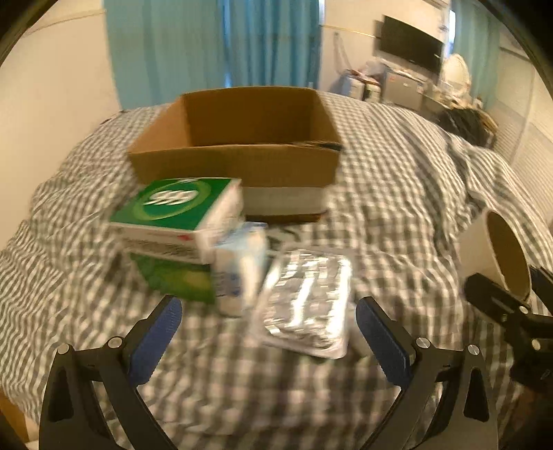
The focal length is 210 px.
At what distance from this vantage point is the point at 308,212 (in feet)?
0.785

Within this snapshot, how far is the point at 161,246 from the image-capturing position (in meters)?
0.133

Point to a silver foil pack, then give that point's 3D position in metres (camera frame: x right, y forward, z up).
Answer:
(308,305), at (0.030, 0.154, -0.052)

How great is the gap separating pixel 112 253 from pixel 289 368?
0.233m

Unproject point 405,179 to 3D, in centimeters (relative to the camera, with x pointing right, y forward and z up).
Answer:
(22.8, 29.3, 9.6)

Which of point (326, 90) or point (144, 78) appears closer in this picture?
point (144, 78)

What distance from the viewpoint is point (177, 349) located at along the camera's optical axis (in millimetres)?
149

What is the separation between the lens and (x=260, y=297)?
16.2 cm

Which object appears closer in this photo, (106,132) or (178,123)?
(178,123)

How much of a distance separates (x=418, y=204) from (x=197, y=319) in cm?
32.3

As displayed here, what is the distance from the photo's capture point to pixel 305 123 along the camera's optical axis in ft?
1.042

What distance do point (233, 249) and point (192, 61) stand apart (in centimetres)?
158.9

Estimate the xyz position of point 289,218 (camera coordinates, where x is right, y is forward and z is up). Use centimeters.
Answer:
(2.4, 24.8, 2.1)

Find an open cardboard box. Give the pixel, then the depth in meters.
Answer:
(238, 163), 0.180 meters

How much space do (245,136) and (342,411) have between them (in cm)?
39.4

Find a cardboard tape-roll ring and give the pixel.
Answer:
[501,256]

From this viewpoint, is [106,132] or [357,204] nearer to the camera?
[357,204]

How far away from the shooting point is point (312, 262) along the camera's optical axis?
0.605 ft

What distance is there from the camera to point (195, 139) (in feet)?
1.118

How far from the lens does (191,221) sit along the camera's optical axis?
12.9 cm
